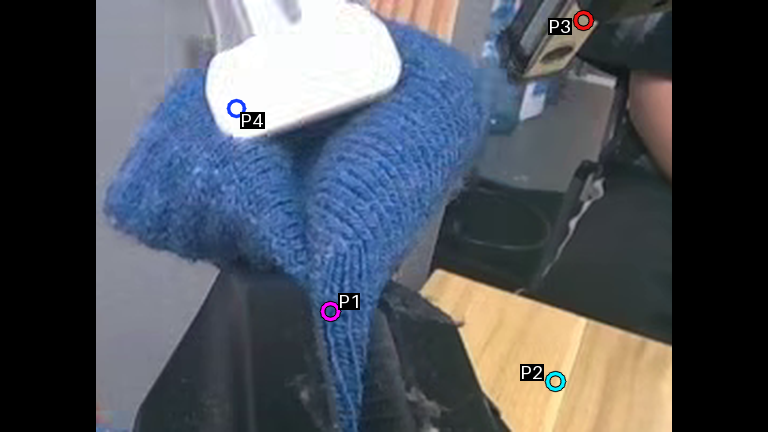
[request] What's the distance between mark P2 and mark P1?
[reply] 430mm
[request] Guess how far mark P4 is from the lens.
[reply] Around 90mm.
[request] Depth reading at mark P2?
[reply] Its depth is about 485mm.
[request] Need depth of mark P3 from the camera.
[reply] Looks like 149mm.
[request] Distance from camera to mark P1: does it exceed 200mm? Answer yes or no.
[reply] no
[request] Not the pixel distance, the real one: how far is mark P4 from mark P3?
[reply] 79mm or so.
